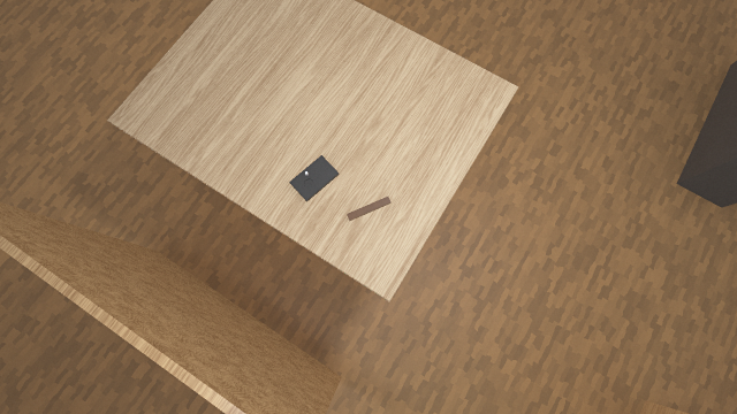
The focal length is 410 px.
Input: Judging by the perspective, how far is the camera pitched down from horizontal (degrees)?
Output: 75
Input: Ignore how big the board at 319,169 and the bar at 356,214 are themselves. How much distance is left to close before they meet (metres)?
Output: 0.104
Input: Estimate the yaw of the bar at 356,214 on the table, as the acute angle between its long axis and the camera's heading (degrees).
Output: 66
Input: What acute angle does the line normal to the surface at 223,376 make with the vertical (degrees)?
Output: 90
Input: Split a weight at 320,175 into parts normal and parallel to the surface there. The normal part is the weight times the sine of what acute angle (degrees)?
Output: 90
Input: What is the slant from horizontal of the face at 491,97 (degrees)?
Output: 0
